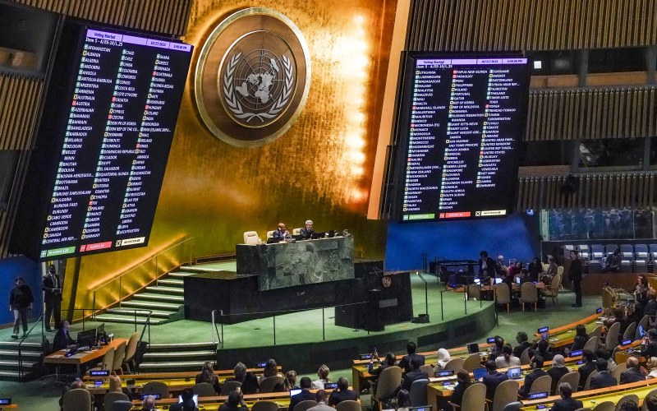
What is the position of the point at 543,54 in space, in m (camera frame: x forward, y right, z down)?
(24.08, 5.29, -3.71)

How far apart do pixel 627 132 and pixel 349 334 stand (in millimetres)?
9203

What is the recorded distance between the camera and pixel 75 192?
16.0 m

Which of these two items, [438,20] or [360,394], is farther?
[438,20]

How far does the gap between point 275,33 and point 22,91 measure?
7.16 meters

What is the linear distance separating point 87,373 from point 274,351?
354cm

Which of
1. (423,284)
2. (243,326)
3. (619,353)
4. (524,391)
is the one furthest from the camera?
(423,284)

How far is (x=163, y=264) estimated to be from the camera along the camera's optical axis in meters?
21.2

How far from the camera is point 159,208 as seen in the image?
2092 cm

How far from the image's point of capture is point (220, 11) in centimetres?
2075

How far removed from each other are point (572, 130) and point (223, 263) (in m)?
8.74

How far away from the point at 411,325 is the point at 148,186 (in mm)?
5731

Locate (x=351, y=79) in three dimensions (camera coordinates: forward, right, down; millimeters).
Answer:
(22984, 531, -2966)

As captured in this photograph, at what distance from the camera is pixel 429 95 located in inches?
769

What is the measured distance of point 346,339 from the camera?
17.8 meters

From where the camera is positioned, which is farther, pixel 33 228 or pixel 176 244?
pixel 176 244

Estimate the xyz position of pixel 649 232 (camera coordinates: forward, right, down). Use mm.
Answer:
(26500, 8700, 724)

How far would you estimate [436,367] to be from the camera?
14.4 m

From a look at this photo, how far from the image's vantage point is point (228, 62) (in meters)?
20.9

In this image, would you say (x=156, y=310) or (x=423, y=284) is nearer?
(x=156, y=310)

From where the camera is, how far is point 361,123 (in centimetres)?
2347

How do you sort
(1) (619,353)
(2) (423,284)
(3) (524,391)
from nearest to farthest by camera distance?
(3) (524,391)
(1) (619,353)
(2) (423,284)

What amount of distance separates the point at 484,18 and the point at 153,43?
846 cm
